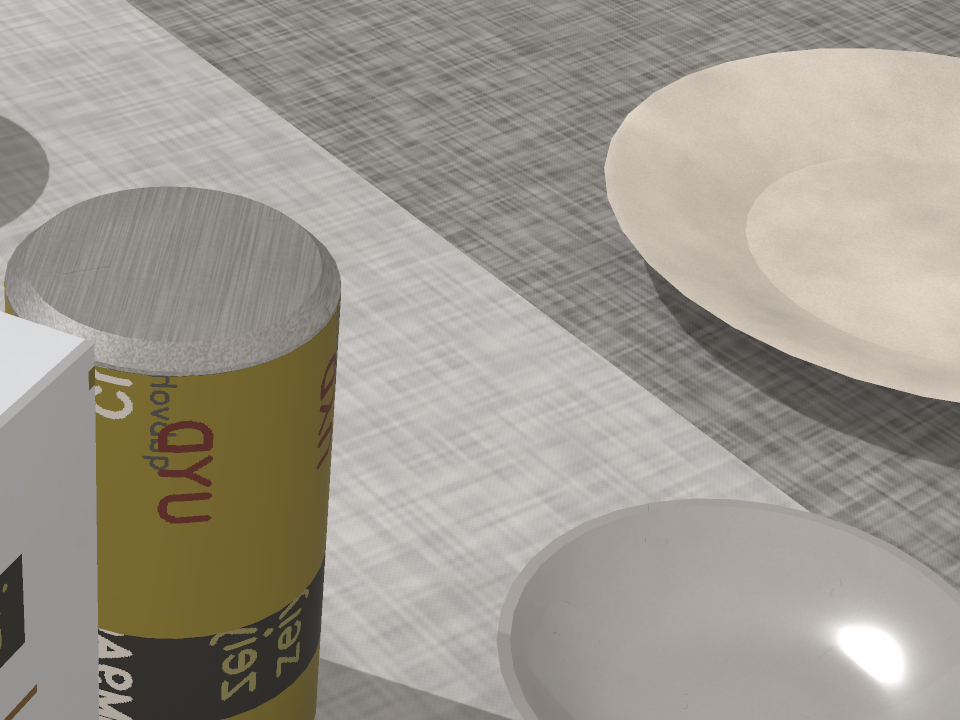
Question: camera to the can at <199, 441> distance pls
Answer in mm. Just the number.
Answer: 428

Question: I need to know which of the surface at <525, 367> and the surface at <826, 647> is farther from the camera.
Answer: surface at <525, 367>

Question: Compute the depth of the surface at <311, 649> in camera coordinates. Answer in mm. Just the number.
Answer: 487

Question: How much more distant from the viewpoint is the surface at <781, 109> than the surface at <935, 664> in mm? Just the number.
Answer: 234

Question: Please verify whether the lens is less than 210 mm from the surface at <303, 703>. (Y/N)
Answer: N

Question: For this image, is the surface at <611, 404> less than 1000 mm away from the camera? (Y/N)
Answer: Y

Question: Find the distance between the can at <199, 441> and the surface at <826, 647>. Answer in mm. Just the number.
Answer: 186

